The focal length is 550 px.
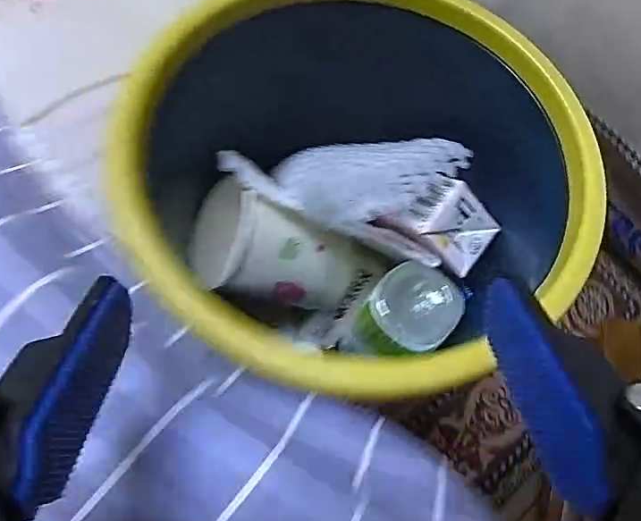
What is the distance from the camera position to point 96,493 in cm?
12.3

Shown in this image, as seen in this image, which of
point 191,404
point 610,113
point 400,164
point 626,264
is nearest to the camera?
point 191,404

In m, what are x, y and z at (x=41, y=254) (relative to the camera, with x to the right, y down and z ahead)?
(-0.083, 0.001, 0.151)

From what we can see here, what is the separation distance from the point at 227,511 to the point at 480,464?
2.533 ft

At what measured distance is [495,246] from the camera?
1.044 feet

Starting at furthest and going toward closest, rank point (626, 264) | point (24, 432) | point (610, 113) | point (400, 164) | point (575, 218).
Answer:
point (626, 264), point (610, 113), point (400, 164), point (575, 218), point (24, 432)

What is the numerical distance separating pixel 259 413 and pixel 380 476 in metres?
0.05

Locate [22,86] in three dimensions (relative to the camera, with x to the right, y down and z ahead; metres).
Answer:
(-0.500, -0.271, 0.789)

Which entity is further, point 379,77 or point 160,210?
point 379,77

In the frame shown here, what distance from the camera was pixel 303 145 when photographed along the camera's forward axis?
13.84 inches

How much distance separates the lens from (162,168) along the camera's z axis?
245 mm

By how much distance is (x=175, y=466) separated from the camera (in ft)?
0.43

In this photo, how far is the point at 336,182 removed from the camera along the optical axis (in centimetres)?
30.1

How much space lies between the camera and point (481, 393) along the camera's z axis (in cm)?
85.0

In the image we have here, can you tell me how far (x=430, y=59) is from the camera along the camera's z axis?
0.30m

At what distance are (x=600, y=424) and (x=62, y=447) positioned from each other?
7.8 cm

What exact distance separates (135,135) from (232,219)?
91 mm

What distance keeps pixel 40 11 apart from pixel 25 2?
0.181ft

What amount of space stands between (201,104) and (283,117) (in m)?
0.07

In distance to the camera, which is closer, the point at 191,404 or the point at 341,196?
the point at 191,404

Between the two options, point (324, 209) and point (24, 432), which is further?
point (324, 209)

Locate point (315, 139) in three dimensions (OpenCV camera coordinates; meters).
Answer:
(-0.003, -0.078, 0.353)

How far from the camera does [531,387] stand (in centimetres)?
9.0
